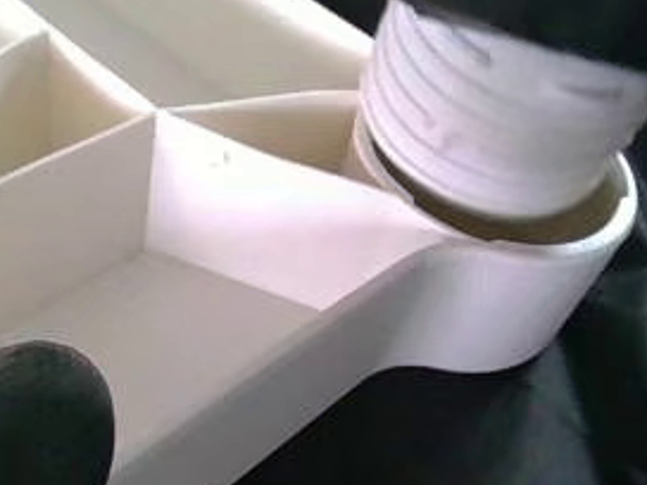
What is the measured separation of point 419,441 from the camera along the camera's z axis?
0.216m

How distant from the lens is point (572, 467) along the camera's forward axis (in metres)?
0.219

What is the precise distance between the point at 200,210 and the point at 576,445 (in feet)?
0.335

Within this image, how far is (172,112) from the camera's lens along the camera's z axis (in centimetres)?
20.4

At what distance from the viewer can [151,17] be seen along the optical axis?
292 millimetres

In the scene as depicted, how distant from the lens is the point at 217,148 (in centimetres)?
19.9

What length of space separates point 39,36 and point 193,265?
0.061m

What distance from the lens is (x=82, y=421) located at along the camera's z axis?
8.9cm

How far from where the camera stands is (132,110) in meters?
0.208

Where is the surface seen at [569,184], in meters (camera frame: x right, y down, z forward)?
(0.049, -0.011, 0.196)

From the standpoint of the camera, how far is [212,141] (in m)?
0.199

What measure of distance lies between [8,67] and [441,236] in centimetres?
9.9

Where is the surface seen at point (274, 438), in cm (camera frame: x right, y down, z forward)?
(-1.0, 4.1, 20.1)

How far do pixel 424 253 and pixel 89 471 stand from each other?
121 millimetres

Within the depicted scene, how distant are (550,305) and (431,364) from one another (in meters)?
0.031

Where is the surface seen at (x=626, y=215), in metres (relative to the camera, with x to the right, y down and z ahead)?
(0.068, -0.006, 0.221)

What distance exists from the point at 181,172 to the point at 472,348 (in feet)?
0.255

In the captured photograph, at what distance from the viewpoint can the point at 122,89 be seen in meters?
0.212
